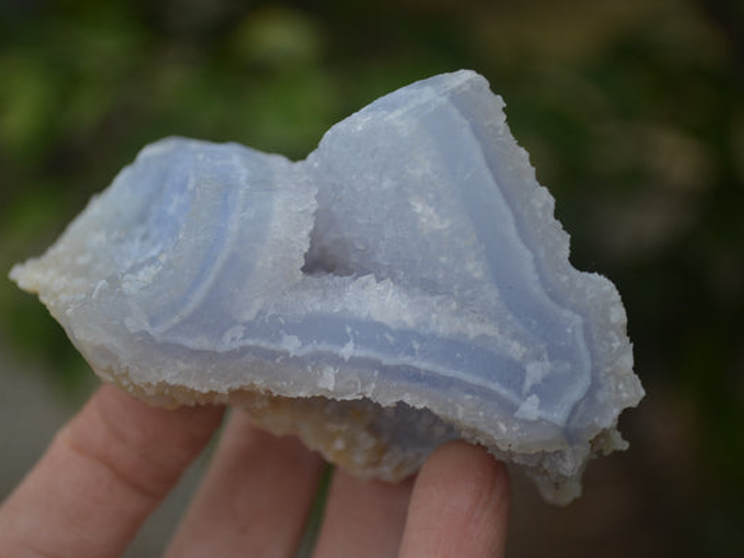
Q1. is the blue chalcedony specimen seen at (353,288) further away than 10 centimeters from cam
A1. Yes.

Q2. Does pixel (554,388) fall at a range of less than 50 centimeters from the camera?
A2. Yes.

Q3. Less than 10 centimeters between the lens and pixel (251,283)?
A3. No.

Q4. From this vantage point, how far off is pixel (425,364), in centimetres? Roughly is fine.
A4. 19

Q5. what depth is pixel (469,272) at
Answer in centimetres. Roughly is fine.
A5. 19

Q6. Could you tell me how far apart pixel (251,283) and pixel (554,388) really are, in centimetres? Roughly is fine.
A6. 5

